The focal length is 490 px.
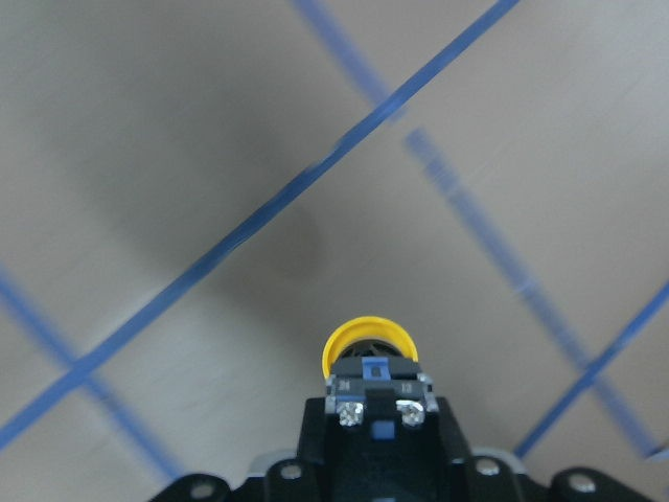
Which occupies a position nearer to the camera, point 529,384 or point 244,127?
point 244,127

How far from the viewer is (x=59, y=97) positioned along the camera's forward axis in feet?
0.91

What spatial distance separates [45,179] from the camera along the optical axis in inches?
10.97

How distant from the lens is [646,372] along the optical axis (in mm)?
343

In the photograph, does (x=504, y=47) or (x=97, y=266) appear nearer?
(x=97, y=266)

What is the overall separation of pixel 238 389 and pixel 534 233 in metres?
0.22

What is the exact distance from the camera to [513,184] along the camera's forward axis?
32.5cm

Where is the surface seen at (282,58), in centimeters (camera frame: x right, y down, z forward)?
(-3.7, -11.8, 29.9)

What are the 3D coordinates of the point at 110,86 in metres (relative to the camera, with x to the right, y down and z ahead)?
(-0.135, -0.095, 0.283)

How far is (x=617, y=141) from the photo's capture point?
33.6 centimetres

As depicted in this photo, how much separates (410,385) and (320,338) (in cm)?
16.6

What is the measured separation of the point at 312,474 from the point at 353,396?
33mm

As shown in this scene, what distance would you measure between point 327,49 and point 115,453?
0.28 m

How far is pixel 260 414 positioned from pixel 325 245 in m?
0.11

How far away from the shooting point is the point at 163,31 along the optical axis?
28.7cm

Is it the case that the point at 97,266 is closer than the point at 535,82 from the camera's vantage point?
Yes

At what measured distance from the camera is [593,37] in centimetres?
33.2

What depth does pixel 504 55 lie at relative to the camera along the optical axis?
0.32 m

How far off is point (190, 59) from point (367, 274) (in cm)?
16.8

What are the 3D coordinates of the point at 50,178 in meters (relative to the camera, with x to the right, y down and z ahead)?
(-0.167, -0.041, 0.279)

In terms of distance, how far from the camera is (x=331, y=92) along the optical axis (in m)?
0.30
